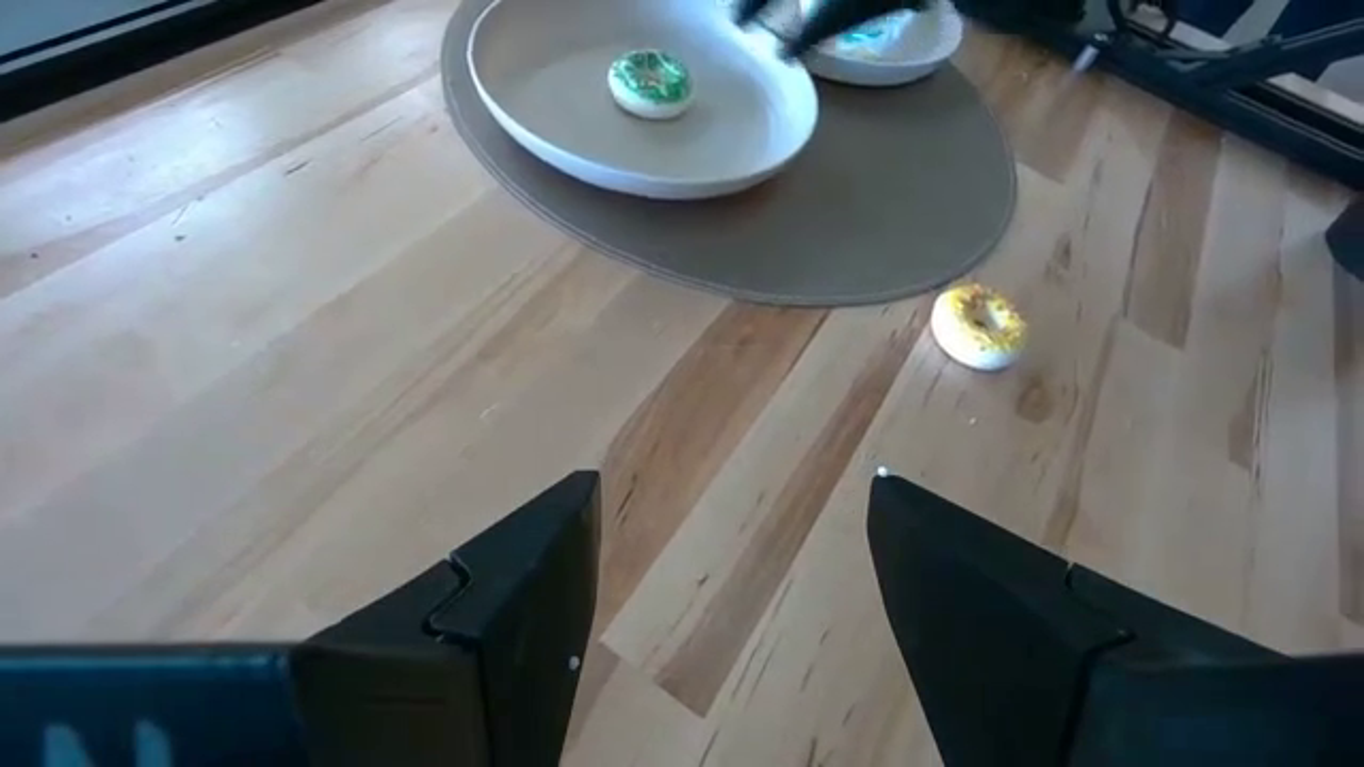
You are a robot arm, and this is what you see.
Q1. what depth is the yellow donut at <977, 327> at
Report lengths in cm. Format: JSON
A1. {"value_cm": 35.1}

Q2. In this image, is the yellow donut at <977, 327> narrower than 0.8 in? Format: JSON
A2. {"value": false}

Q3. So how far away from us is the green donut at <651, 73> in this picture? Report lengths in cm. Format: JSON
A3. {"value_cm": 40.1}

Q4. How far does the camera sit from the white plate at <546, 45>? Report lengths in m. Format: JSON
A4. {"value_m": 0.415}

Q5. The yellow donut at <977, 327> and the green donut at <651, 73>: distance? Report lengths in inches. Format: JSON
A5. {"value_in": 9.2}

